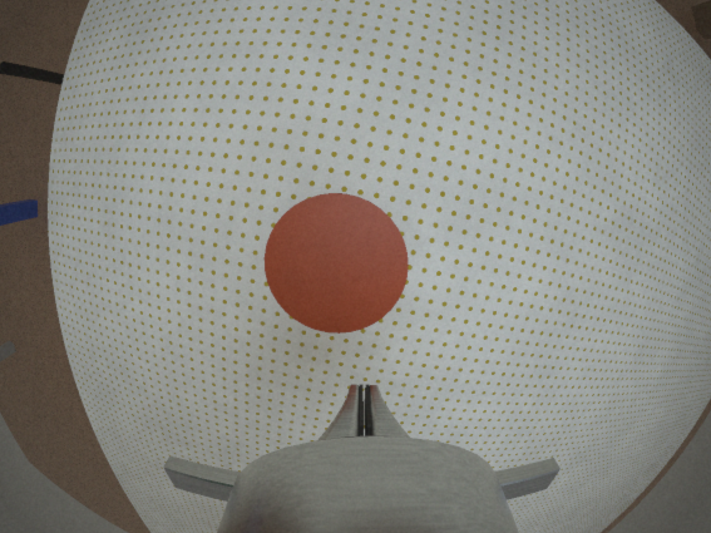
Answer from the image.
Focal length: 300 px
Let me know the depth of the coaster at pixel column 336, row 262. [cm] about 17.9 centimetres
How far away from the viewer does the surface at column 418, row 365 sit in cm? about 20.2 centimetres
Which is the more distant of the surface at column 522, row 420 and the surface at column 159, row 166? the surface at column 522, row 420
